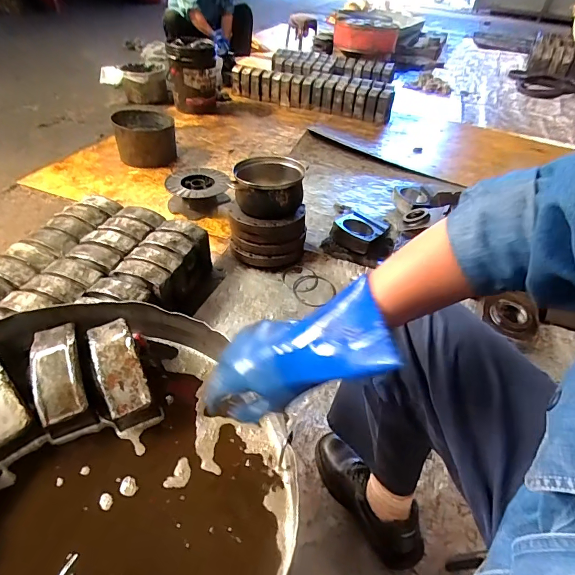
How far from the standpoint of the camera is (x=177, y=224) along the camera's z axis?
1.227 meters

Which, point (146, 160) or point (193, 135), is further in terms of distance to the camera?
point (193, 135)

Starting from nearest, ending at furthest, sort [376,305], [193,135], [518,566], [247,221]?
1. [518,566]
2. [376,305]
3. [247,221]
4. [193,135]

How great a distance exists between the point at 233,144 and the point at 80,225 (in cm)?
112.3

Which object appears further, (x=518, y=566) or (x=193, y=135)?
(x=193, y=135)

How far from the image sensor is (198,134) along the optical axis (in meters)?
2.220

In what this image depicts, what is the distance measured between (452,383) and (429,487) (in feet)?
1.577

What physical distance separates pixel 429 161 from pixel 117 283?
5.860 feet

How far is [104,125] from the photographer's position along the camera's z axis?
7.483 ft

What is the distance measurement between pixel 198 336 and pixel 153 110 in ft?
5.756

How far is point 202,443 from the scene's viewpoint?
56.3 cm

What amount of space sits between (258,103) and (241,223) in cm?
177.4

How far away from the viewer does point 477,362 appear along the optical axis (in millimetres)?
485

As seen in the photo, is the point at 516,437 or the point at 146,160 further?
the point at 146,160

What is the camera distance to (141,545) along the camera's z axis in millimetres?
465

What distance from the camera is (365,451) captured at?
2.236 ft

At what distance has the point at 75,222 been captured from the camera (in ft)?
4.016

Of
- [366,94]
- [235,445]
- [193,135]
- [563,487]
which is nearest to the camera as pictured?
[563,487]

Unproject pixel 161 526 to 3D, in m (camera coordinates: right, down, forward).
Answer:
(-0.155, 0.292, 0.481)

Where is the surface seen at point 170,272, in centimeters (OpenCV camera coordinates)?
(-32.6, -4.2, 109.8)

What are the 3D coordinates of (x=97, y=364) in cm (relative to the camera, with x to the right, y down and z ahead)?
(-27.3, 11.1, 56.2)

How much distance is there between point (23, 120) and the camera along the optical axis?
7.525 feet

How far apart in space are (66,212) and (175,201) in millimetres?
430
